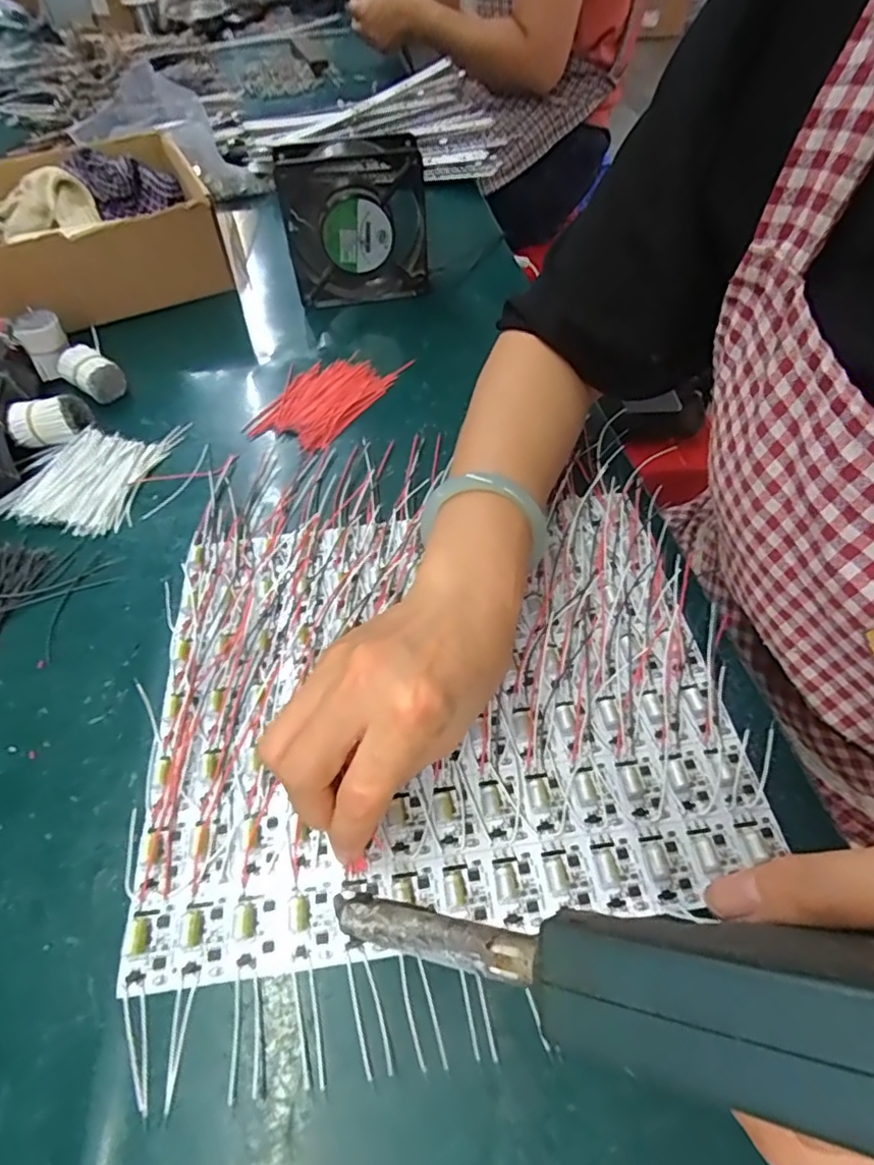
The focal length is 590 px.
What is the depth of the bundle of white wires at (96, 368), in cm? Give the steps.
Opposite edges: (68, 346), (115, 402)
Physical size ~ 5.8 cm
Size in pixels = sqrt((115 - 68)**2 + (402 - 346)**2) = 73 px
Distance from the camera = focal length * physical size / size in pixels = 590 * 5.8 / 73 = 46.9 cm
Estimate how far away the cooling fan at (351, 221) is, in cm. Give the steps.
Opposite edges: (352, 140), (352, 305)
Physical size ~ 14.6 cm
Size in pixels = 305 - 140 = 165 px
Distance from the camera = focal length * physical size / size in pixels = 590 * 14.6 / 165 = 52.2 cm
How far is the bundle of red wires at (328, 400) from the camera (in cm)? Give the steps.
Opposite edges: (246, 434), (411, 361)
Physical size ~ 14.4 cm
Size in pixels = sqrt((411 - 246)**2 + (434 - 361)**2) = 180 px
Distance from the camera = focal length * physical size / size in pixels = 590 * 14.4 / 180 = 47.2 cm
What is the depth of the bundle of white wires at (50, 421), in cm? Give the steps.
Opposite edges: (7, 429), (93, 416)
Physical size ~ 6.4 cm
Size in pixels = sqrt((93 - 7)**2 + (429 - 416)**2) = 87 px
Distance from the camera = focal length * physical size / size in pixels = 590 * 6.4 / 87 = 43.4 cm
